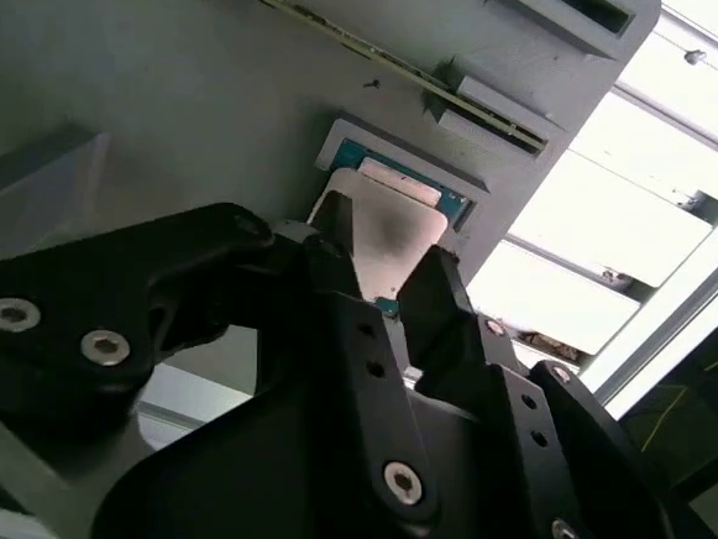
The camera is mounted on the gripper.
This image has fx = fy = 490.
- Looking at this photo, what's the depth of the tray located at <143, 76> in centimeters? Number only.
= 15.5
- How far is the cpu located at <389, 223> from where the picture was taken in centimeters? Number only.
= 16.4
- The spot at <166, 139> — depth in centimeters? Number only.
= 16.5
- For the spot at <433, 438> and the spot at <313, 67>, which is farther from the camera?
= spot at <313, 67>
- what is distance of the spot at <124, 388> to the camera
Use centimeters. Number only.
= 6.4
